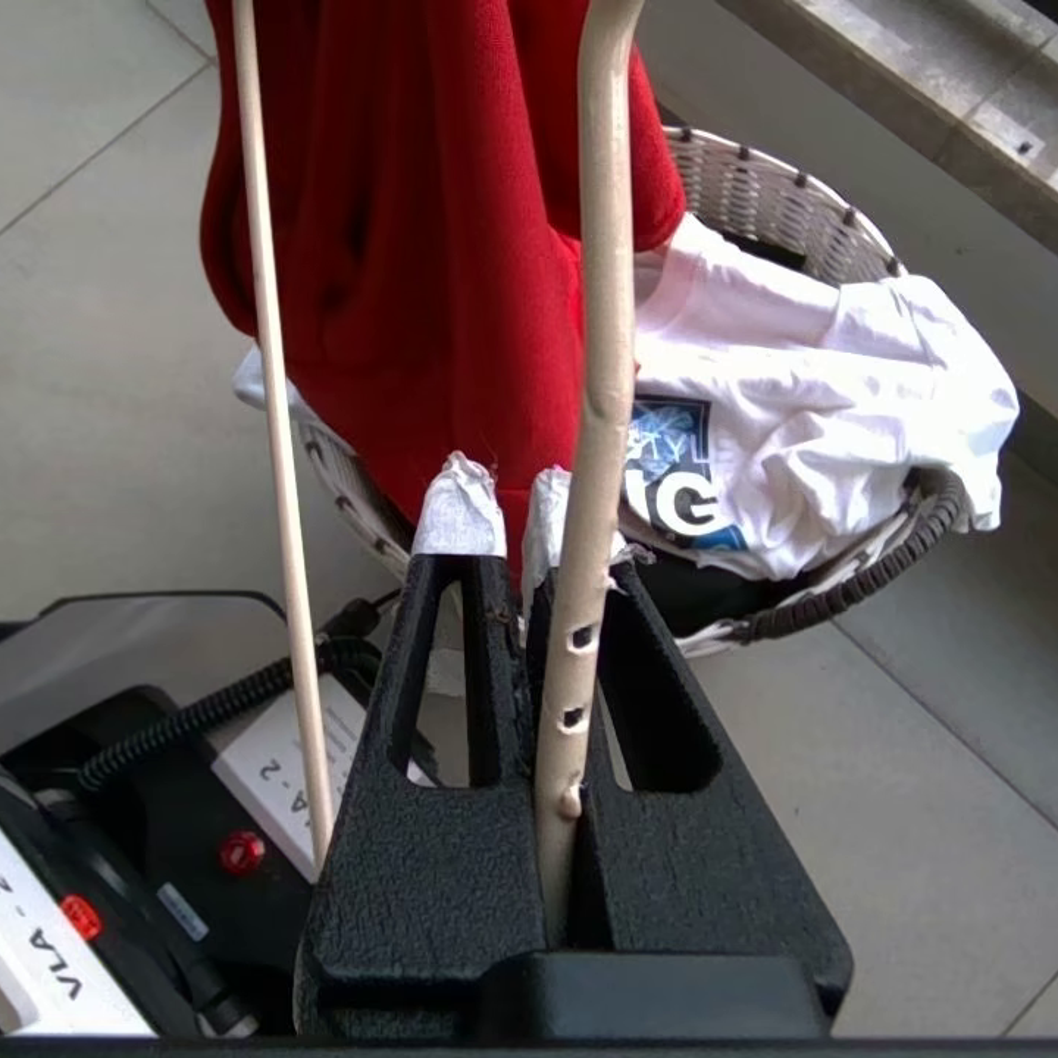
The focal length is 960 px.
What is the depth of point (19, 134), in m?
1.071
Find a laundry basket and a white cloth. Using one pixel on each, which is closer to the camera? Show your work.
Laundry basket: pixel (763, 203), depth ≈ 62.0 cm
White cloth: pixel (822, 387), depth ≈ 53.6 cm
Compare the depths: 53.6 < 62.0
Answer: white cloth
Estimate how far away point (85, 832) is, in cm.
47.6
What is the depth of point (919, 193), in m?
0.740
